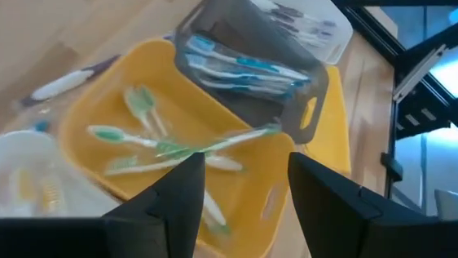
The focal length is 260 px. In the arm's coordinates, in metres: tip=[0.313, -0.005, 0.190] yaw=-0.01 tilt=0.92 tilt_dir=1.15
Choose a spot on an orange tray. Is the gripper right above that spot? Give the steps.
Orange tray: pixel (87, 127)
Where the gripper would land: (147, 211)
Error right in the image ≈ -0.071 m
Error up in the image ≈ 0.060 m
Image right, in the arm's axes = (cos(yaw), sin(yaw)) = (cos(-0.01), sin(-0.01)) = (1.000, -0.010)
Image up, in the arm's axes = (-sin(yaw), cos(yaw)) = (0.010, 1.000)
Move = error right × image right + error up × image up = -0.071 × (1.000, -0.010) + 0.060 × (0.010, 1.000) = (-0.070, 0.061) m
Goal = tip + move = (0.313, -0.005) + (-0.070, 0.061) = (0.243, 0.056) m
Distance to move = √((-0.070)² + 0.061²) = 0.093 m
Lined up (within 0.02 m)? 0.093 ≥ 0.02, so no
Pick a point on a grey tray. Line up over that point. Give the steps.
Grey tray: pixel (234, 13)
Where the gripper would land: (147, 211)
Error right in the image ≈ 0.075 m
Error up in the image ≈ 0.267 m
Image right, in the arm's axes = (cos(yaw), sin(yaw)) = (cos(-0.01), sin(-0.01)) = (1.000, -0.010)
Image up, in the arm's axes = (-sin(yaw), cos(yaw)) = (0.010, 1.000)
Move = error right × image right + error up × image up = 0.075 × (1.000, -0.010) + 0.267 × (0.010, 1.000) = (0.078, 0.266) m
Goal = tip + move = (0.313, -0.005) + (0.078, 0.266) = (0.391, 0.261) m
Distance to move = √(0.078² + 0.266²) = 0.277 m
Lined up before the move (within 0.02 m)? 0.277 ≥ 0.02, so no
